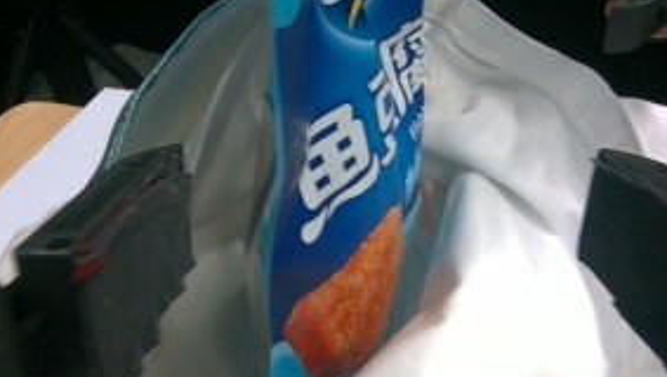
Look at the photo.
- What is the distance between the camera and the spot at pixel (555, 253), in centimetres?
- 28 centimetres.
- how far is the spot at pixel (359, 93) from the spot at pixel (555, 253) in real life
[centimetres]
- 17 centimetres.
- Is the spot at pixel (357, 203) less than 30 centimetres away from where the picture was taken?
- Yep.
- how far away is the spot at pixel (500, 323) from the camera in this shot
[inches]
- 8 inches.
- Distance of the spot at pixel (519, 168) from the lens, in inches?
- 11 inches.
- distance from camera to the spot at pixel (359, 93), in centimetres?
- 17 centimetres.
